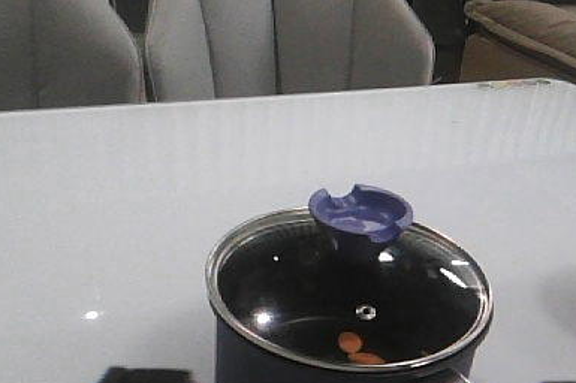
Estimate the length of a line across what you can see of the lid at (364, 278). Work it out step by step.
Physical size ≈ 17.0 cm
Edge pixels: (207, 278), (483, 278)
Apparent size = 483 - 207 = 276 px
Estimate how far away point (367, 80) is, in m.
1.256
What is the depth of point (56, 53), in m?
1.018
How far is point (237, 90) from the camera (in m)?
1.200
